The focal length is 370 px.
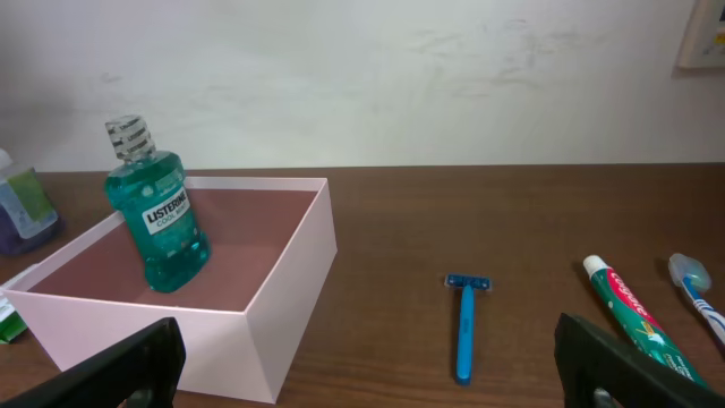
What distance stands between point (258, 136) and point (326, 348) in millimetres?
440

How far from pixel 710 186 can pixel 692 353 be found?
1.092ft

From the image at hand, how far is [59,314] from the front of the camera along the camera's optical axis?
256 millimetres

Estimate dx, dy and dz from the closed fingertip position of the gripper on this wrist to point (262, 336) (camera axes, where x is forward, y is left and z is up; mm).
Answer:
(146, 64, -53)

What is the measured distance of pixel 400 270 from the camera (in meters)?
0.386

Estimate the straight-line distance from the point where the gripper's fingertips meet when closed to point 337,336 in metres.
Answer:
0.236

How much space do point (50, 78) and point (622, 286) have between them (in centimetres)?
89.7

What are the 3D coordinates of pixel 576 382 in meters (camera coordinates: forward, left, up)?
(0.080, -0.048, -0.040)

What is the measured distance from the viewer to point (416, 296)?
35.1cm

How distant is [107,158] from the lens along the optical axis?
28.33 inches

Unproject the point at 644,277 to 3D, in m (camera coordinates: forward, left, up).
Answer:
(0.348, -0.272, -0.071)

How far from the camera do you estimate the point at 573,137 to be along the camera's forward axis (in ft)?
1.834

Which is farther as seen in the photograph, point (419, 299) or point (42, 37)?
point (42, 37)

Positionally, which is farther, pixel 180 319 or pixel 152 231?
pixel 152 231

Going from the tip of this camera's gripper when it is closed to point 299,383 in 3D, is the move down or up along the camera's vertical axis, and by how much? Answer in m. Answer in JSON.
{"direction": "down", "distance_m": 0.103}

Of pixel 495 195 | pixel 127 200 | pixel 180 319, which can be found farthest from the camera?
pixel 495 195

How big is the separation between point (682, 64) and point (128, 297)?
72.2 cm

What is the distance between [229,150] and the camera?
2.188 feet

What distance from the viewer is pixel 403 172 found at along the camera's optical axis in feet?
1.975

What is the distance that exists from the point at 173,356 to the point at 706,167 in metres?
0.718

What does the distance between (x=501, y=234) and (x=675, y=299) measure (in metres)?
0.164

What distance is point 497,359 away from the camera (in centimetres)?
28.2

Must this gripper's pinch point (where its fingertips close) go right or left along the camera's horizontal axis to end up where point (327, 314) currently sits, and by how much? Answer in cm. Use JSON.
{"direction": "left", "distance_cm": 2.9}

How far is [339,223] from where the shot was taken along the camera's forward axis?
480 mm

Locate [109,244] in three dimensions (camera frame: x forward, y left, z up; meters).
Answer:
(0.345, 0.236, -0.039)

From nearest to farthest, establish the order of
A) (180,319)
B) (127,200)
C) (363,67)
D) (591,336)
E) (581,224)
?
1. (591,336)
2. (180,319)
3. (127,200)
4. (581,224)
5. (363,67)

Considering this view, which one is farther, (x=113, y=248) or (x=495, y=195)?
(x=495, y=195)
